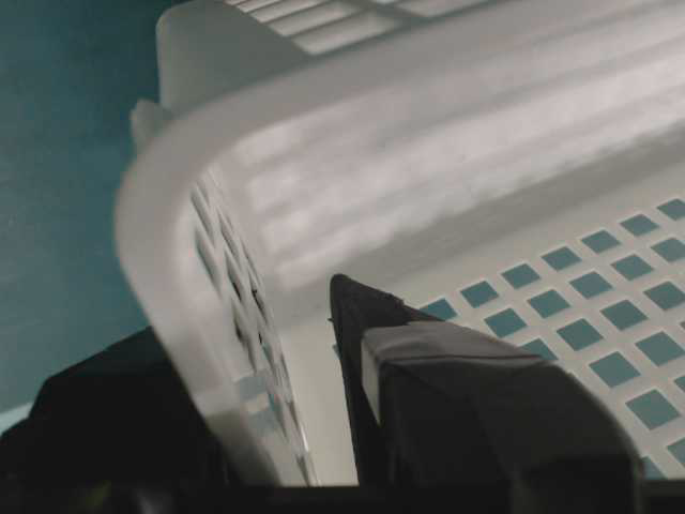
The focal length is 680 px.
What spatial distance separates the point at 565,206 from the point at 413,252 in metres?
0.062

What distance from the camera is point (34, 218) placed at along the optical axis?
0.193 meters

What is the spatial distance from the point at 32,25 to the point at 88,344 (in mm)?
96

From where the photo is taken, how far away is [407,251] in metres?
0.240

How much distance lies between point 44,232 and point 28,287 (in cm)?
1.8

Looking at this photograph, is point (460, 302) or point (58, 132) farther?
point (460, 302)

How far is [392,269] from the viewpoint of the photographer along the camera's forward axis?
0.784 feet

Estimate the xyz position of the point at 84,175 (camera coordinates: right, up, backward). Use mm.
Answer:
(-70, 22, -193)

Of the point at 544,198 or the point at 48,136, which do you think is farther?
the point at 544,198

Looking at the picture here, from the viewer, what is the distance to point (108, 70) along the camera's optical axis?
0.185 m

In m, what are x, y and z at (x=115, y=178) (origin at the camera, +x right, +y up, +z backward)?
(-0.062, 0.022, -0.197)

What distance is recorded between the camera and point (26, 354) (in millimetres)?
208

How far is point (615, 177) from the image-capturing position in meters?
0.259

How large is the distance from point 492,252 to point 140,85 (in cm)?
13.2

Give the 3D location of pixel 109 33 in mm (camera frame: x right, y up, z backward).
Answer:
(-59, 58, -181)

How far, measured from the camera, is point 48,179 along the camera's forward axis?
19.0 centimetres

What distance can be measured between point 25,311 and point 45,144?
2.03 inches

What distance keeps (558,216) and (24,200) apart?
0.592 feet

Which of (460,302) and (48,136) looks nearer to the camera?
(48,136)

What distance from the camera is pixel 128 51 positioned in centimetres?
18.5

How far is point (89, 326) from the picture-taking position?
212mm
